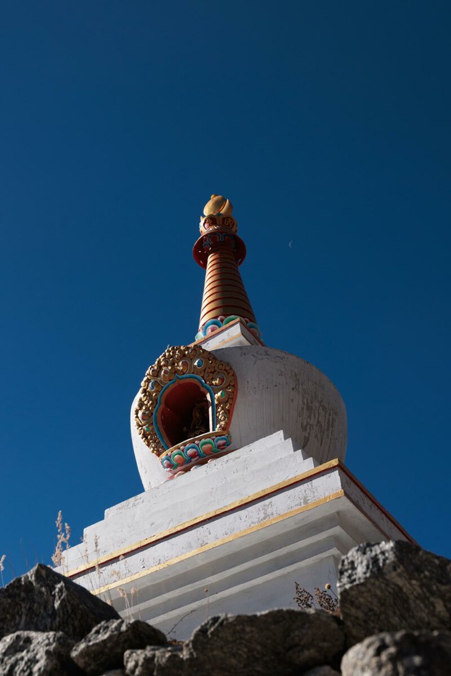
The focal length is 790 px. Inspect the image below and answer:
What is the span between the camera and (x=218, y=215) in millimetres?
15844

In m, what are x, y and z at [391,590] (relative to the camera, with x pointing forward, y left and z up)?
(2.33, -0.49, -0.74)

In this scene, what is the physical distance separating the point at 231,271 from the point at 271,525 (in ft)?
29.0

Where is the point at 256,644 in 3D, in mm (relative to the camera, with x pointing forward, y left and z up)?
(2361, -91, -912)

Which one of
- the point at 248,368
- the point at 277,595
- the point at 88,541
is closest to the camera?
the point at 277,595

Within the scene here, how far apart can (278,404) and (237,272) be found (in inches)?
228

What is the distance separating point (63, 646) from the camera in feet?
8.50

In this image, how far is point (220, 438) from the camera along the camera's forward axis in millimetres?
9562

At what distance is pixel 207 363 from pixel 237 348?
1.72 feet

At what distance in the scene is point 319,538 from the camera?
6.80 meters

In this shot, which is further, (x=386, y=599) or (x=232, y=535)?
(x=232, y=535)

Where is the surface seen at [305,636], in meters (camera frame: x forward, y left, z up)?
(2.33, -0.23, -0.88)

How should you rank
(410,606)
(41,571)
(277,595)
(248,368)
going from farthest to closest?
(248,368) > (277,595) > (41,571) > (410,606)

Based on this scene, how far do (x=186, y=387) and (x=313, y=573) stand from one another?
4058mm

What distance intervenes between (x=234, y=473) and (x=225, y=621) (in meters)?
5.85

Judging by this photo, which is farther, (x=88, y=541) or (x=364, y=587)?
(x=88, y=541)

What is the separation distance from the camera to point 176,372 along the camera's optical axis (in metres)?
10.2

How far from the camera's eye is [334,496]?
6.73 metres

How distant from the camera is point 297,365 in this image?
10273 mm

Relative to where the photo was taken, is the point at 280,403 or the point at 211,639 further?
the point at 280,403

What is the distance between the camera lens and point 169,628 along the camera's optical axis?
698 centimetres

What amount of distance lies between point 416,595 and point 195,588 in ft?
16.6

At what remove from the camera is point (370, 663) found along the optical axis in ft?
6.30
